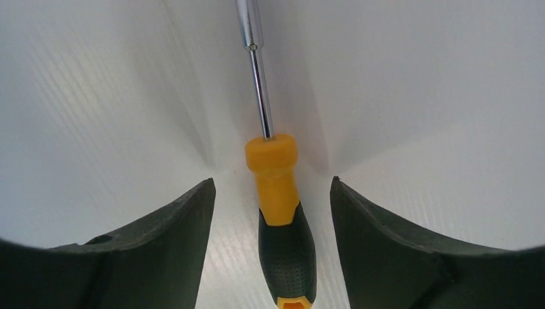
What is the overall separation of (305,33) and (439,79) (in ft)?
0.23

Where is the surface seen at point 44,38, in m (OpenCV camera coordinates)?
(-0.114, -0.058, 0.136)

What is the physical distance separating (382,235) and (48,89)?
174 mm

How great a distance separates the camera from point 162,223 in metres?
0.09

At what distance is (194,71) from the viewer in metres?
0.14

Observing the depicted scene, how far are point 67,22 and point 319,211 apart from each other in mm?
164

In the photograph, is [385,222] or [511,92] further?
[511,92]

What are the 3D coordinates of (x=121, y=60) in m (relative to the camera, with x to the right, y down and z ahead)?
(-0.077, -0.047, 0.138)

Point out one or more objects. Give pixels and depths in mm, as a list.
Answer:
- screwdriver [277,187]: 137 mm

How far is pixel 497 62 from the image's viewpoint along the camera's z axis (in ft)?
0.44

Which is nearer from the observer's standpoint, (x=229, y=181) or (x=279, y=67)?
(x=279, y=67)

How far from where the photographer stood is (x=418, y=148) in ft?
0.49

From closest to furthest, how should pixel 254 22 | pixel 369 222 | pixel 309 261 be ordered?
1. pixel 369 222
2. pixel 254 22
3. pixel 309 261

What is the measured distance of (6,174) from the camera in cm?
16.5

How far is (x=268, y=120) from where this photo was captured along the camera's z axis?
0.14 m

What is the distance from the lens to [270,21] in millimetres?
130

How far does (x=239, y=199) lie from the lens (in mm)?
165

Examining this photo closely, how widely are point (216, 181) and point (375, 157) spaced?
0.09 m
